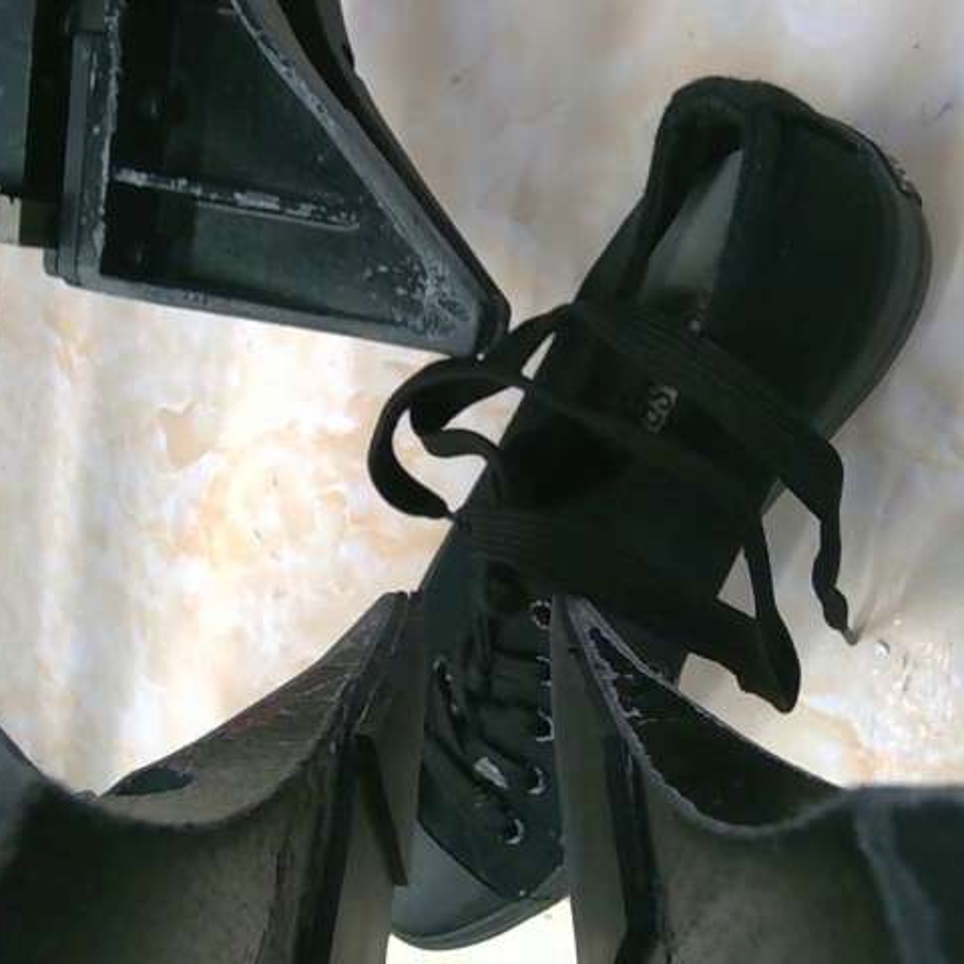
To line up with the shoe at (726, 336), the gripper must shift right.
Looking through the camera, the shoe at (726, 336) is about 15.9 cm away.
